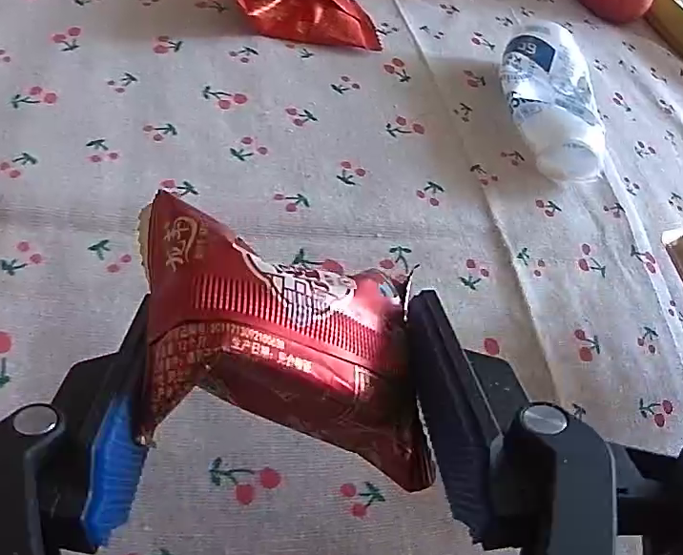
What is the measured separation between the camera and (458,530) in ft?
0.522

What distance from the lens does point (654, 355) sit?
21.6 cm

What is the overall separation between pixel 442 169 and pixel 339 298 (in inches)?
5.75

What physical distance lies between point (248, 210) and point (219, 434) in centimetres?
8.0

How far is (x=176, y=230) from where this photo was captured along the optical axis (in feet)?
0.351

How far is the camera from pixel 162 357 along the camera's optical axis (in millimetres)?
96

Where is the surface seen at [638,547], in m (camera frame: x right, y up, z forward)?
(0.101, -0.097, 0.167)

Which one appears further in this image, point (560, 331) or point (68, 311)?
point (560, 331)

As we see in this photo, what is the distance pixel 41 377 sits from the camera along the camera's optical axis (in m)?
0.148

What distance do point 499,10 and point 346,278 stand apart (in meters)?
0.298

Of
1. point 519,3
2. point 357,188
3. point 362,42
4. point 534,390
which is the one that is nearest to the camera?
point 534,390

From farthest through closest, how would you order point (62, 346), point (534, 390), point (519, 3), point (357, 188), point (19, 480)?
point (519, 3) > point (357, 188) > point (534, 390) > point (62, 346) > point (19, 480)

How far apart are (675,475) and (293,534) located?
0.102 metres

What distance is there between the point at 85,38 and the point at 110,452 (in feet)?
0.692

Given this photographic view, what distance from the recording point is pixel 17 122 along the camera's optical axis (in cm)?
19.0

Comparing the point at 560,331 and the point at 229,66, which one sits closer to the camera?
the point at 560,331

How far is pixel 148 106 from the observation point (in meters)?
0.214

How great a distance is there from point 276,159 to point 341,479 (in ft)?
0.395

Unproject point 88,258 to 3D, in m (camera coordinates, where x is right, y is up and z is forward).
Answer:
(-0.079, 0.004, 0.172)

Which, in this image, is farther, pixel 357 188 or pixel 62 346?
pixel 357 188

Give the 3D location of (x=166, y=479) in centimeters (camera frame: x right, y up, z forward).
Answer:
(-4.5, -5.5, 14.5)

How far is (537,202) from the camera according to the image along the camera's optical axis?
0.245 meters

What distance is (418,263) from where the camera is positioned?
0.209 metres
